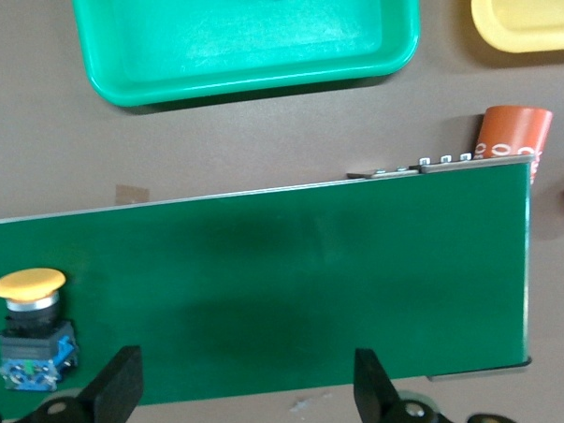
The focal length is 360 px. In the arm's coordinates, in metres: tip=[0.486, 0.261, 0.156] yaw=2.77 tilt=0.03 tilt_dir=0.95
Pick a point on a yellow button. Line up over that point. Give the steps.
Yellow button: at (26, 285)
Going straight down, the gripper lands at: (259, 292)
Offset right in the picture ~ -0.150 m
Offset up in the picture ~ 0.012 m
Picture right, in the arm's axes = (cos(yaw), sin(yaw)) = (cos(2.77), sin(2.77)) = (-0.932, 0.363)
Picture up, in the arm's axes = (-sin(yaw), cos(yaw)) = (-0.363, -0.932)
Move = offset right * picture right + offset up * picture up = -0.150 * (-0.932, 0.363) + 0.012 * (-0.363, -0.932) = (0.135, -0.066) m
Goal = tip + move = (0.486, 0.261) + (0.135, -0.066) = (0.621, 0.195) m
Distance to move = sqrt(0.135**2 + (-0.066)**2) = 0.150 m
Lined up before the move (within 0.02 m)? 0.150 >= 0.02, so no
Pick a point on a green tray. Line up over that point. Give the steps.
Green tray: at (149, 51)
Going straight down, the gripper lands at: (259, 292)
Offset right in the picture ~ -0.089 m
Offset up in the picture ~ 0.181 m
Picture right, in the arm's axes = (cos(yaw), sin(yaw)) = (cos(2.77), sin(2.77)) = (-0.932, 0.363)
Picture up, in the arm's axes = (-sin(yaw), cos(yaw)) = (-0.363, -0.932)
Move = offset right * picture right + offset up * picture up = -0.089 * (-0.932, 0.363) + 0.181 * (-0.363, -0.932) = (0.017, -0.201) m
Goal = tip + move = (0.486, 0.261) + (0.017, -0.201) = (0.503, 0.060) m
Distance to move = sqrt(0.017**2 + (-0.201)**2) = 0.202 m
Lined up before the move (within 0.02 m)? 0.202 >= 0.02, so no
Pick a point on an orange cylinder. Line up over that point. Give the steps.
Orange cylinder: at (513, 130)
Going straight down, the gripper lands at: (259, 292)
Offset right in the picture ~ 0.191 m
Offset up in the picture ~ 0.113 m
Picture right, in the arm's axes = (cos(yaw), sin(yaw)) = (cos(2.77), sin(2.77)) = (-0.932, 0.363)
Picture up, in the arm's axes = (-sin(yaw), cos(yaw)) = (-0.363, -0.932)
Move = offset right * picture right + offset up * picture up = 0.191 * (-0.932, 0.363) + 0.113 * (-0.363, -0.932) = (-0.219, -0.036) m
Goal = tip + move = (0.486, 0.261) + (-0.219, -0.036) = (0.267, 0.225) m
Distance to move = sqrt((-0.219)**2 + (-0.036)**2) = 0.222 m
Lined up before the move (within 0.02 m)? 0.222 >= 0.02, so no
